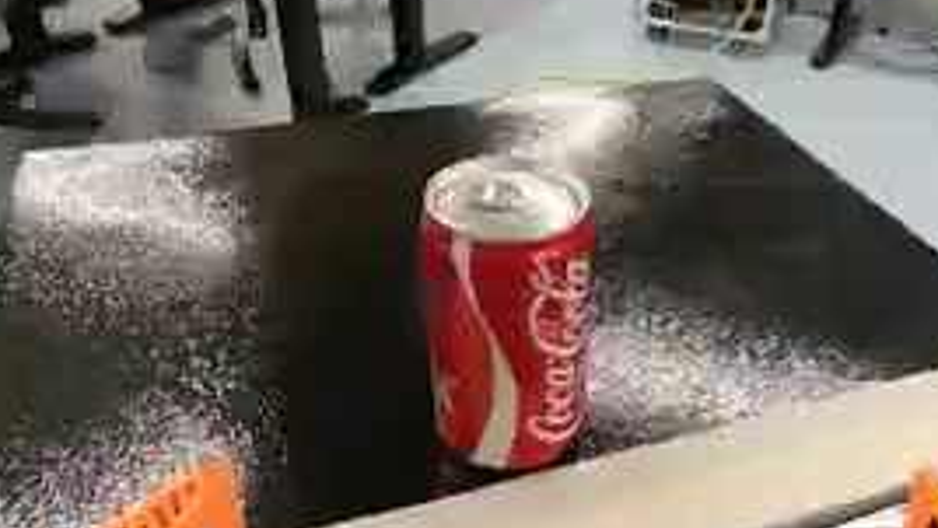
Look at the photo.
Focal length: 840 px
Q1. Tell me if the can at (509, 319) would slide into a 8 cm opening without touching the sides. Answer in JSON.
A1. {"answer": true}

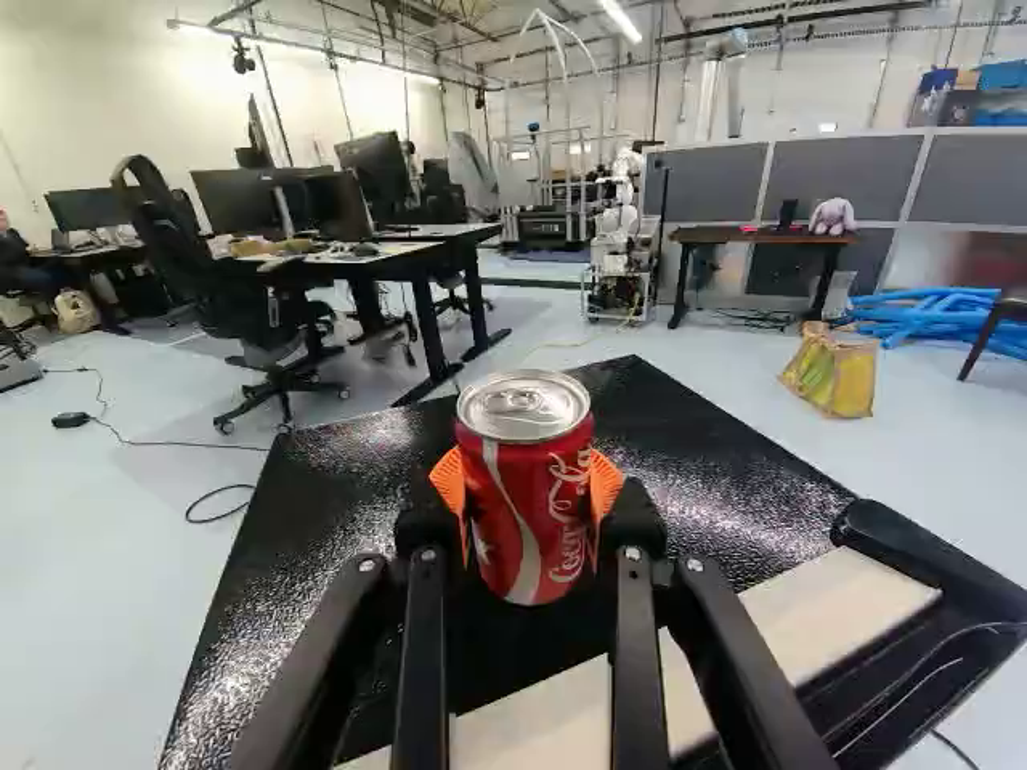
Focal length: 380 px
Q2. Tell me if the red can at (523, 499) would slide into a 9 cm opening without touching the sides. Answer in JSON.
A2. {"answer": true}

